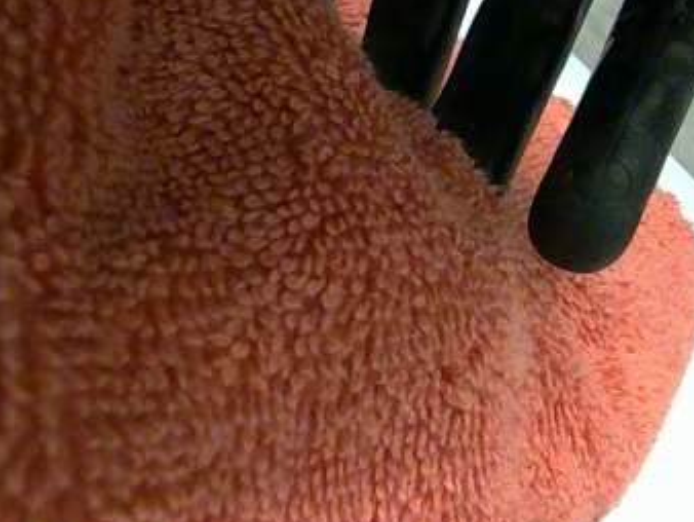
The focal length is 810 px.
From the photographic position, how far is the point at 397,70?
13.4 centimetres

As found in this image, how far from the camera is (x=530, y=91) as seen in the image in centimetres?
12.5

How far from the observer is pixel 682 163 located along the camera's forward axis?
2.180 feet

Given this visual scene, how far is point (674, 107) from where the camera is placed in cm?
11.6

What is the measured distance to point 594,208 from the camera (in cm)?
11.4

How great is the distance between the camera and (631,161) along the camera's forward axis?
0.115 metres
